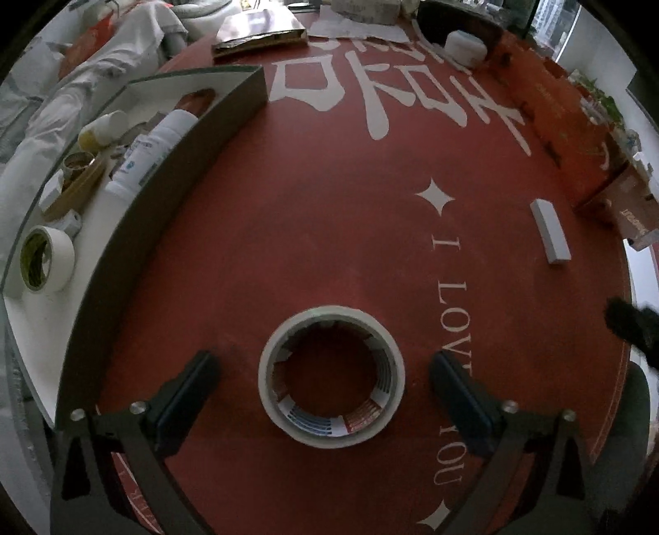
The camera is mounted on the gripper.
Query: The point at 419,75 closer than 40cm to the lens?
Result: yes
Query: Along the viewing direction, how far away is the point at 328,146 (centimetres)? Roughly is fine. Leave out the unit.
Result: 15
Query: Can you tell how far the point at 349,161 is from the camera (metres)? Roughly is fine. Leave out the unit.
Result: 0.15
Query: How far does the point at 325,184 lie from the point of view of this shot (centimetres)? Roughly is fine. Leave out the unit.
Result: 14
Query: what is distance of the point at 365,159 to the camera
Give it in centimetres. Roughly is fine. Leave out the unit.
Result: 15
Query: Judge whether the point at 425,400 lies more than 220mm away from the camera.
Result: no
